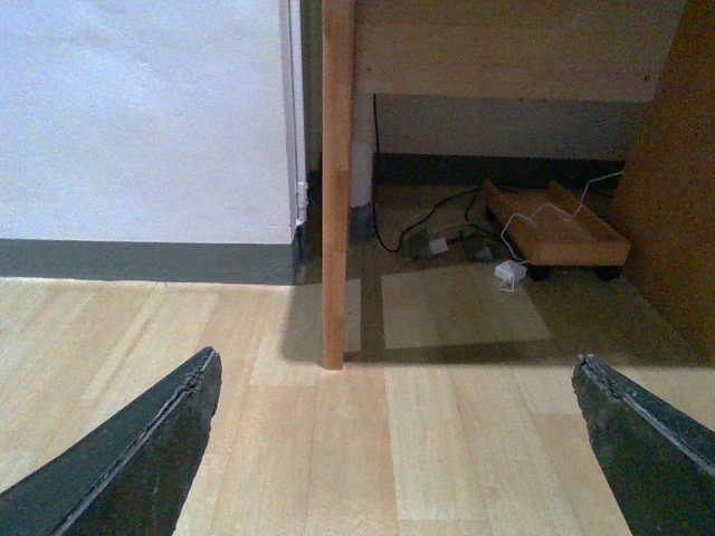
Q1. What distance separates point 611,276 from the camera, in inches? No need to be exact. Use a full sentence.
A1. The camera sees point 611,276 at a depth of 45 in.

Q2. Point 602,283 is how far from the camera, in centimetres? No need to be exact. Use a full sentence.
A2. Point 602,283 has a depth from the camera of 114 cm.

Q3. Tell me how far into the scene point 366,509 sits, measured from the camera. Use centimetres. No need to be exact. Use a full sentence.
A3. The depth of point 366,509 is 60 cm.

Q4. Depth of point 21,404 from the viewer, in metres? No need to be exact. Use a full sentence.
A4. In this image, the depth of point 21,404 is roughly 0.74 m.

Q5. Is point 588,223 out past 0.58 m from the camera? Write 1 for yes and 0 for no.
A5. 1

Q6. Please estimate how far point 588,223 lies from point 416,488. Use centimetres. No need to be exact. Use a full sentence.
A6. Point 416,488 lies at a distance from point 588,223 of about 85 cm.

